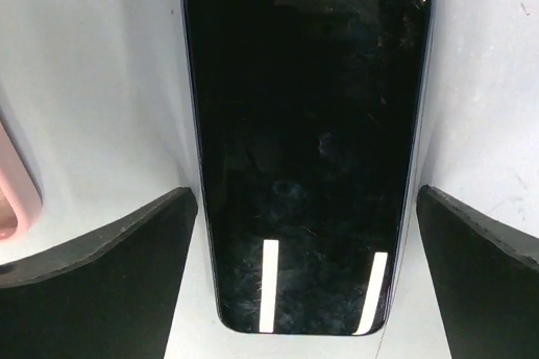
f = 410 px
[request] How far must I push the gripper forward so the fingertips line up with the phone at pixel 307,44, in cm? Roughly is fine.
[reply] 2 centimetres
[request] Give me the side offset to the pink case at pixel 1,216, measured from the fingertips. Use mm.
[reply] left 119 millimetres
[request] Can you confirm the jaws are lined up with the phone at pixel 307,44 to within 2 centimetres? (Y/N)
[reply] N
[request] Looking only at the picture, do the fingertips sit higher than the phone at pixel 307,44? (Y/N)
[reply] N
